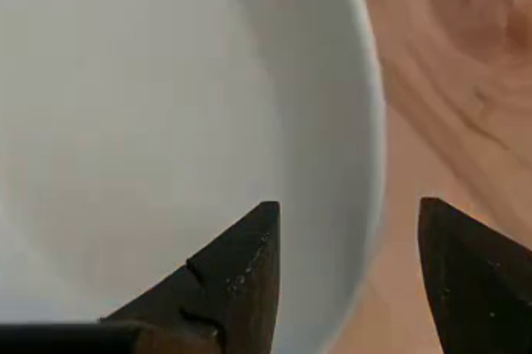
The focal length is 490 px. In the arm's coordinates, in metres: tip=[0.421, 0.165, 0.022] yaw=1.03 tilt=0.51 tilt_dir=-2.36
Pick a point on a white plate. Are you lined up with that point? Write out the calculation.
White plate: pixel (117, 65)
Where the gripper would land: (384, 193)
Gap right in the image ≈ -0.091 m
Gap up in the image ≈ 0.028 m
Image right, in the arm's axes = (cos(yaw), sin(yaw)) = (cos(1.03), sin(1.03)) = (0.515, 0.857)
Image up, in the arm's axes = (-sin(yaw), cos(yaw)) = (-0.857, 0.515)
Move = gap right × image right + gap up × image up = -0.091 × (0.515, 0.857) + 0.028 × (-0.857, 0.515) = (-0.071, -0.064) m
Goal = tip + move = (0.421, 0.165) + (-0.071, -0.064) = (0.350, 0.101) m
Distance to move = √((-0.071)² + (-0.064)²) = 0.096 m
Lined up (within 0.02 m)? 0.096 ≥ 0.02, so no
